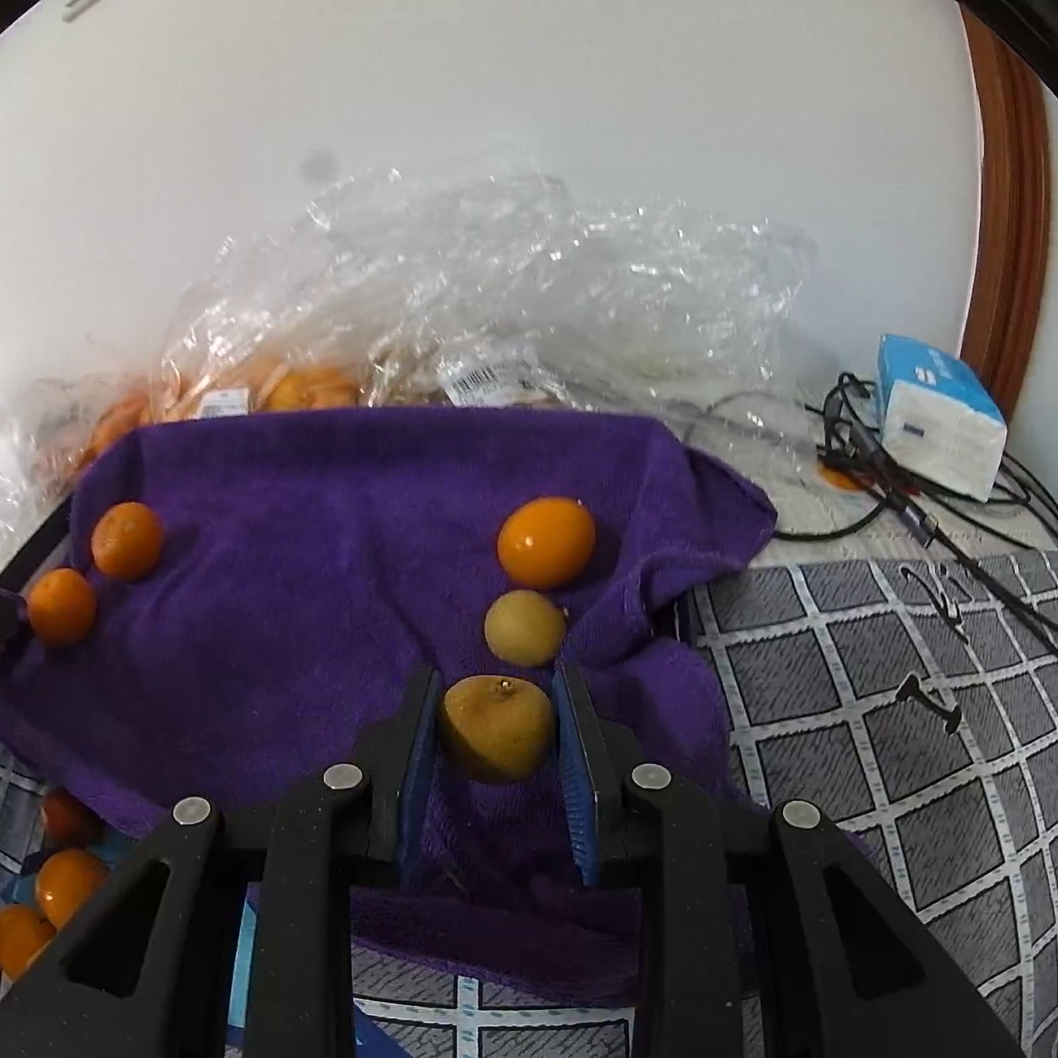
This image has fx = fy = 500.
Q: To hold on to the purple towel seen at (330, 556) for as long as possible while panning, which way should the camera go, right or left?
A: left
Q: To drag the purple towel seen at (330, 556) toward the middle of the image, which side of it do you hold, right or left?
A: right
